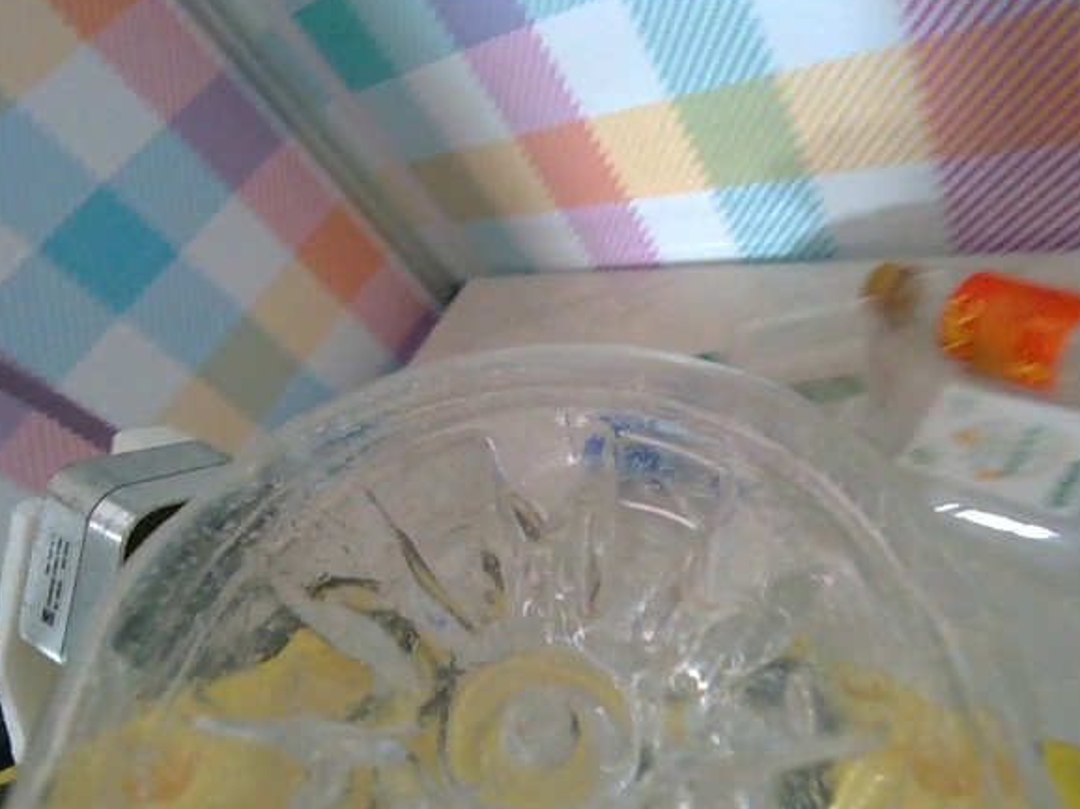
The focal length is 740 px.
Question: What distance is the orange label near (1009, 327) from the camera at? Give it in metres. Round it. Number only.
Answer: 0.41

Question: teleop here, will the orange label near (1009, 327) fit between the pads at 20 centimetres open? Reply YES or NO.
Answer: YES

